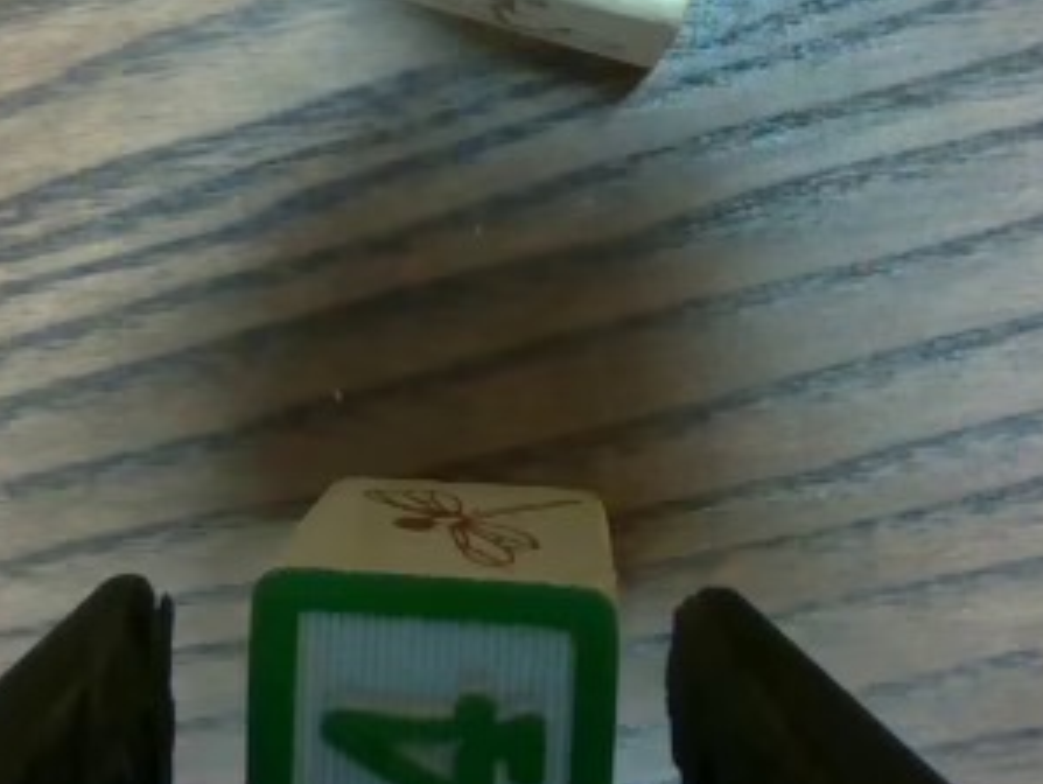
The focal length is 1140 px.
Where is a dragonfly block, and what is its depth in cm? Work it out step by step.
Pixel: (432, 624)
Endpoints: (250, 672), (614, 672)
Size in the image = 614 - 250 = 364 px
Actual size ~ 2.8 cm
Depth = focal length * actual size / size in the image = 1140 * 2.8 / 364 = 8.8 cm
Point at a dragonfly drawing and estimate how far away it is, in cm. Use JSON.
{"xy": [495, 544], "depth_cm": 9.7}
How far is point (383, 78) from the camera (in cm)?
12.2
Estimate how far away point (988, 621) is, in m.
0.117
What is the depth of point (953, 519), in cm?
11.7
